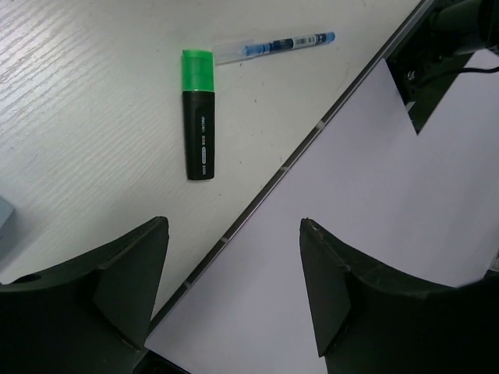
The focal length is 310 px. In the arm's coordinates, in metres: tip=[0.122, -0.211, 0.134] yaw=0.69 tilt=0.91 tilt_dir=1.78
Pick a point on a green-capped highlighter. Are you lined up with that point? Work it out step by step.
Green-capped highlighter: pixel (198, 77)
Spot straight below the gripper: (162, 196)
Offset right in the image ≈ 0.027 m
Offset up in the image ≈ 0.096 m
Image right, in the arm's axes = (cos(yaw), sin(yaw)) = (cos(0.69), sin(0.69)) = (0.771, 0.637)
Image up, in the arm's axes = (-sin(yaw), cos(yaw)) = (-0.637, 0.771)
Move = offset right × image right + offset up × image up = 0.027 × (0.771, 0.637) + 0.096 × (-0.637, 0.771) = (-0.040, 0.091) m
Goal = tip + move = (0.122, -0.211) + (-0.040, 0.091) = (0.082, -0.120) m
Distance to move = √((-0.040)² + 0.091²) = 0.099 m
Lined up (within 0.02 m)? 0.099 ≥ 0.02, so no
